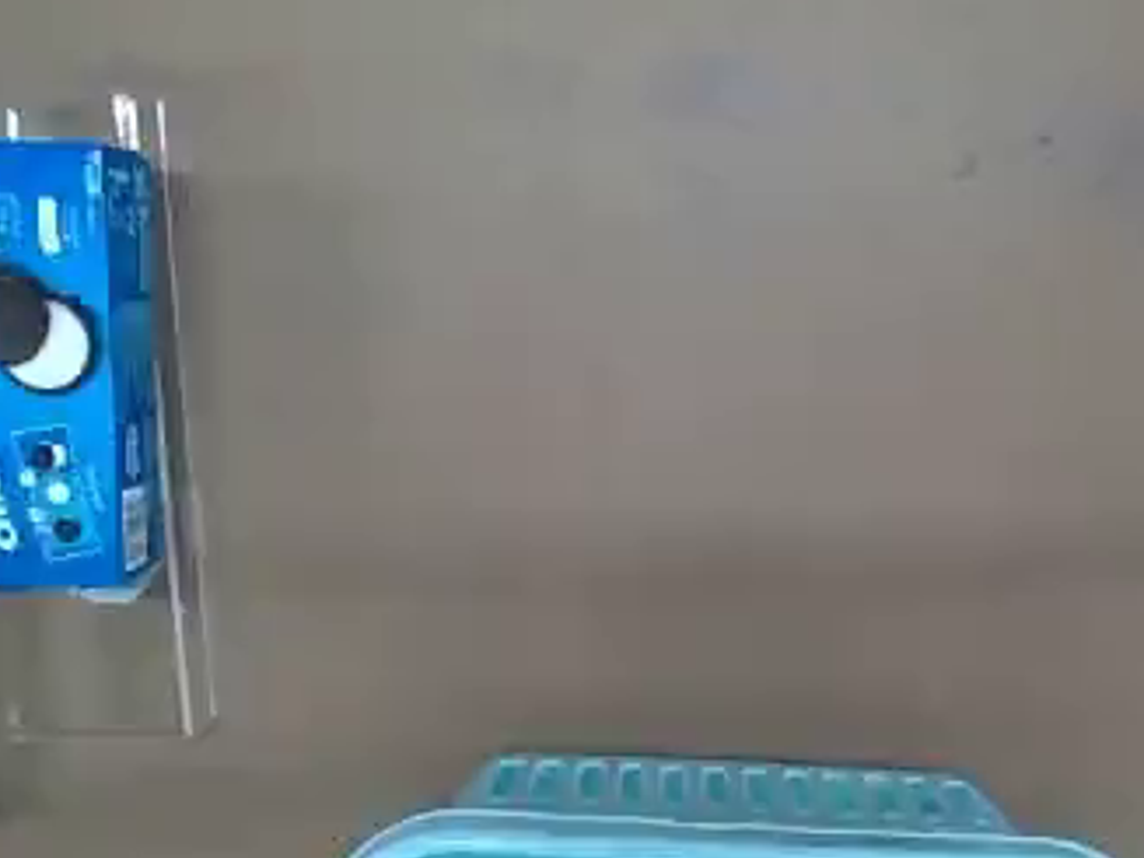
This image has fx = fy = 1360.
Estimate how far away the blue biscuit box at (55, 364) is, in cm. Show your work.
Real size ≈ 17.3 cm
Edge pixels: (48, 142), (63, 586)
Size in pixels = sqrt((63 - 48)^2 + (586 - 142)^2) = 444 px
Depth = focal length * real size / size in pixels = 1360 * 17.3 / 444 = 53.0 cm
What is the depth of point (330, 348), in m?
0.61
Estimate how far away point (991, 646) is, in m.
0.65
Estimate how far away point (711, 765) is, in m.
0.65
